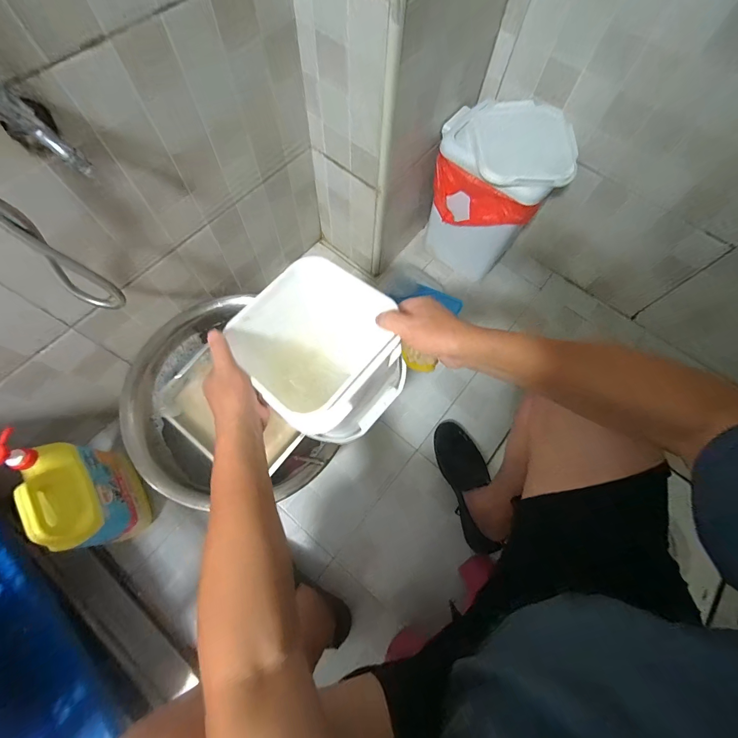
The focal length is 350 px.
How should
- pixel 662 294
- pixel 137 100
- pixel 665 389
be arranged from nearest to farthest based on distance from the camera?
pixel 665 389 < pixel 137 100 < pixel 662 294

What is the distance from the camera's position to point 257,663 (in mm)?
300

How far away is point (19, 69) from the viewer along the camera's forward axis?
380 mm

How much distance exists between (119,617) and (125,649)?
0.061 metres

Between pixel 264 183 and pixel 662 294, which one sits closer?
pixel 264 183

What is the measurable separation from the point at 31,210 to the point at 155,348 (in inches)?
13.37

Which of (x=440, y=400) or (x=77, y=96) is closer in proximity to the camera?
(x=77, y=96)

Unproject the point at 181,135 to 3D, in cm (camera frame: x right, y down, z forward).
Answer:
(-29.6, -36.8, 55.3)

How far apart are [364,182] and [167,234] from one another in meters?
0.404

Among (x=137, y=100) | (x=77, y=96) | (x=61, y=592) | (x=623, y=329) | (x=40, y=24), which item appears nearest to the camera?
(x=40, y=24)

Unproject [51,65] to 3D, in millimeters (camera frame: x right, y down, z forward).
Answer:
(-360, -345, 398)

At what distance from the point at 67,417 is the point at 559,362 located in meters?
0.909

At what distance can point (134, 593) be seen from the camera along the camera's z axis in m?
0.716

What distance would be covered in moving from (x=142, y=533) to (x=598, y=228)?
1276 millimetres

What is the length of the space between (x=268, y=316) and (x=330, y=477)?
1.384 feet

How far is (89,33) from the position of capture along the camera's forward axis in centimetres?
40.5

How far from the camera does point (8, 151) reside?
0.410 metres

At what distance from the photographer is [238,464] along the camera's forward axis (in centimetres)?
39.3

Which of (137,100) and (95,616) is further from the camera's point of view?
(95,616)

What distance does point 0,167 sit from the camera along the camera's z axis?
40.9 cm

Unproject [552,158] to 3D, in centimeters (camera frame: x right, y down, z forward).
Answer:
(35.4, -40.6, 67.7)

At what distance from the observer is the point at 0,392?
602mm

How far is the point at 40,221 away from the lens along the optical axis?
1.534 feet
